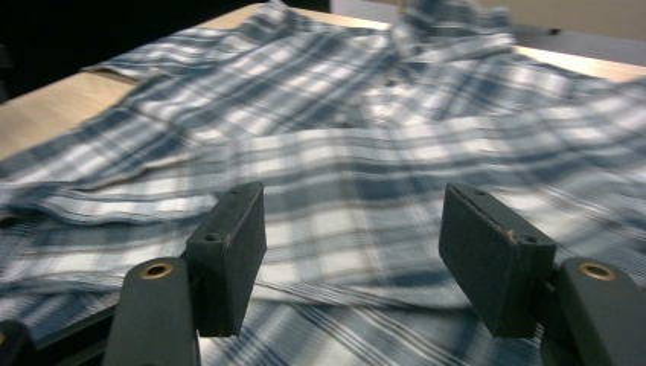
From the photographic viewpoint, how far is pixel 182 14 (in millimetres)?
1210

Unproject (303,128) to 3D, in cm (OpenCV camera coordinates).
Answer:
(-1.7, -5.1, 30.8)

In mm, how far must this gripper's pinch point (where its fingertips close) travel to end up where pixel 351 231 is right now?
102

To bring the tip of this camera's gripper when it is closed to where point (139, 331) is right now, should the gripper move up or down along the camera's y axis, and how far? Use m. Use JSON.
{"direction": "down", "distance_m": 0.016}

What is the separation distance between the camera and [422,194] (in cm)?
22.8

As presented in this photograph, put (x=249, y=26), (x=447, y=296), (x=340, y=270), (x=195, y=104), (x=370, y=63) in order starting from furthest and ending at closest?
(x=249, y=26) → (x=370, y=63) → (x=195, y=104) → (x=340, y=270) → (x=447, y=296)

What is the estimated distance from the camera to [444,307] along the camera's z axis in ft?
0.581

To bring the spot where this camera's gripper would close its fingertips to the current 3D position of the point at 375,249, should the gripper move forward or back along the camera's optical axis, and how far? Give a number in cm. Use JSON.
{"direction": "forward", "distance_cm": 9.0}

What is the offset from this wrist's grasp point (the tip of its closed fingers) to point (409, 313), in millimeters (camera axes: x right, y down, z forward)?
(37, 63, 64)

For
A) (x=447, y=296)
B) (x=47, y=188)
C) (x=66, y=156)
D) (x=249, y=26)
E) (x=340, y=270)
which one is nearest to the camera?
(x=447, y=296)

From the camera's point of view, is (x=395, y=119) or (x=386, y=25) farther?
(x=386, y=25)

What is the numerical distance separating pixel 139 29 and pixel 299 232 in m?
1.165

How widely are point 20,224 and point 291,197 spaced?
0.691 ft

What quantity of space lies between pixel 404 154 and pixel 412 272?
0.108m

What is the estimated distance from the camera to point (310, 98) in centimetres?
35.3

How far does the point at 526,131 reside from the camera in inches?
10.93

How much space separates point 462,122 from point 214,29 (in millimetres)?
434

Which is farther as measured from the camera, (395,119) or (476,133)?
(395,119)

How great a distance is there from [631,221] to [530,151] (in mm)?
94

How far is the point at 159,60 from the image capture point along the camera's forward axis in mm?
454

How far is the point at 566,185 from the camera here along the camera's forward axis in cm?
22.8

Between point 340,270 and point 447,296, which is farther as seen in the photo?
point 340,270

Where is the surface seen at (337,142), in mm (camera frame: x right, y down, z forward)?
(12, -33, 268)

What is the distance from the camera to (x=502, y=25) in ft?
1.307

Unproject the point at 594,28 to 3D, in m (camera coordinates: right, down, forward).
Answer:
(1.027, -0.585, 1.242)

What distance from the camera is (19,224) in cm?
25.2

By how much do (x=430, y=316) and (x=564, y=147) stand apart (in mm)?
185
